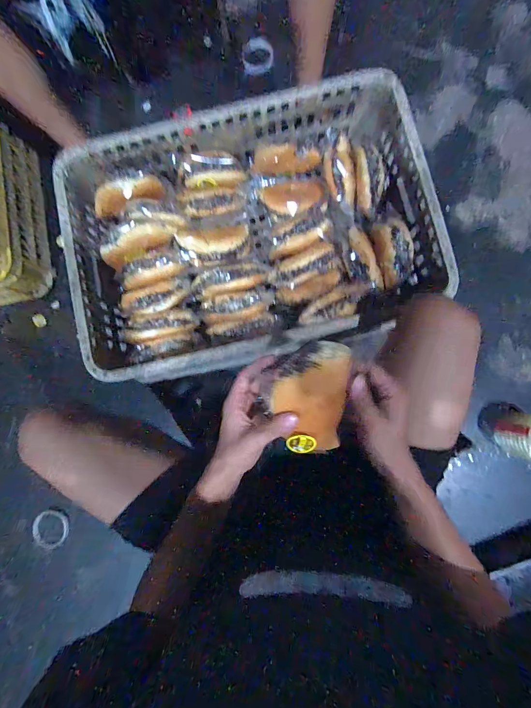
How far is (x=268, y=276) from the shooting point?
0.58 m

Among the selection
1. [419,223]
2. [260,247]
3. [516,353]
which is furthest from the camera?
[516,353]

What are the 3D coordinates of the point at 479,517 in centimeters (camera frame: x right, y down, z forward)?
(46.8, 35.8, 67.8)

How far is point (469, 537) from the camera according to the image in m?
0.68

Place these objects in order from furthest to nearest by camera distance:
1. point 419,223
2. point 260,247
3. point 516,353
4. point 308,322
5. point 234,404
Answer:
point 516,353, point 260,247, point 419,223, point 308,322, point 234,404

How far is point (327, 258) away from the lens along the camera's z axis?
55.0cm

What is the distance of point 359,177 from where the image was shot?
55.5cm

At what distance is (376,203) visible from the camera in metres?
0.58

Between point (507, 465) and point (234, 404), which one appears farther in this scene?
point (507, 465)

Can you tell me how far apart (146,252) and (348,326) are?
37.3 cm

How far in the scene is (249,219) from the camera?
63.4cm

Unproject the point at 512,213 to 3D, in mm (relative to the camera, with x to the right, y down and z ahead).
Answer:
(604, -343, 755)

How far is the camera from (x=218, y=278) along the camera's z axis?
552 mm

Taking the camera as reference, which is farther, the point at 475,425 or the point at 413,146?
the point at 475,425

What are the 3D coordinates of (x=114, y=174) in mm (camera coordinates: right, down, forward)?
(-269, -319, 551)

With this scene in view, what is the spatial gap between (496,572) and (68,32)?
54.01 inches

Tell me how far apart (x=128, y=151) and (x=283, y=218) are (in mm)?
292

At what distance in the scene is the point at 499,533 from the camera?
669 mm

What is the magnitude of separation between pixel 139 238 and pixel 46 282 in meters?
0.42

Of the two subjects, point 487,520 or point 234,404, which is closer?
point 234,404

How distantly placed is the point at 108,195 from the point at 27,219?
0.34 m

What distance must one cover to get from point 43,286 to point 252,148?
618mm

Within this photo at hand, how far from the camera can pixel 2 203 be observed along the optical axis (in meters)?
0.66
